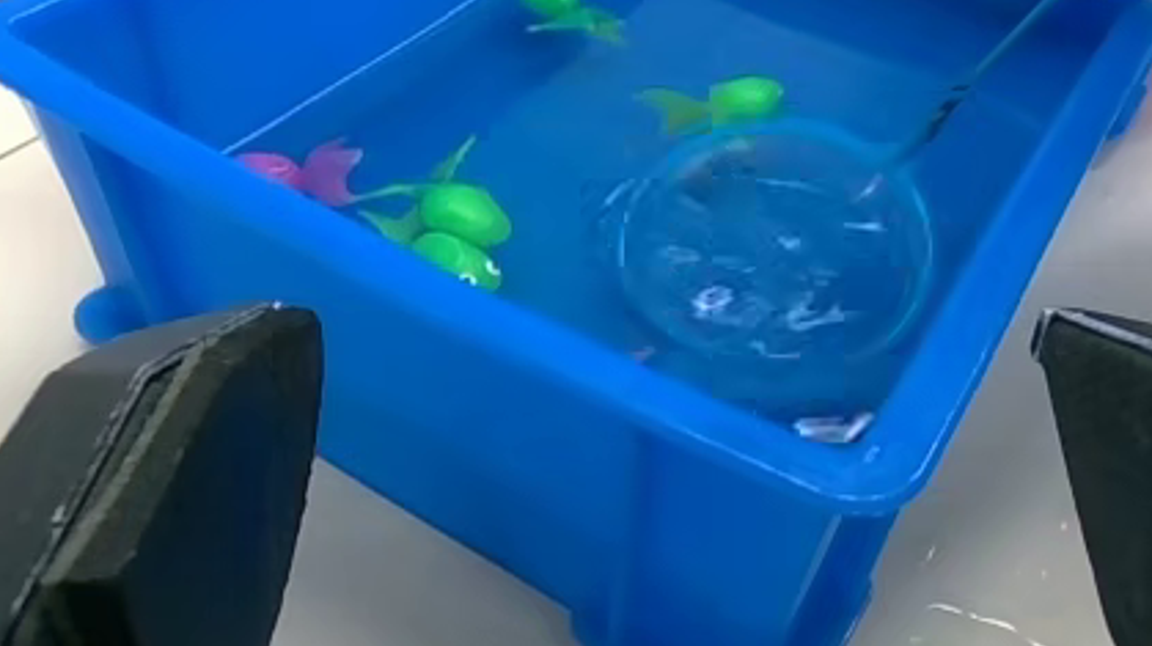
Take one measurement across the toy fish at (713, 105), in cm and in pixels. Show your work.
True span ~ 3.7 cm
Endpoints: (660, 112), (783, 96)
Apparent span = sqrt((783 - 660)**2 + (112 - 96)**2) = 124 px
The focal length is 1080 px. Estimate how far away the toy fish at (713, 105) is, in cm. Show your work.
Distance from the camera = focal length * true span / apparent span = 1080 * 3.7 / 124 = 32.2 cm
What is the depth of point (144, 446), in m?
0.065
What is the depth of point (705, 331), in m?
0.247
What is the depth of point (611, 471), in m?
0.174
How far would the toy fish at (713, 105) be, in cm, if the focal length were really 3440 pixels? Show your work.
Distance from the camera = focal length * true span / apparent span = 3440 * 3.7 / 124 = 102.6 cm
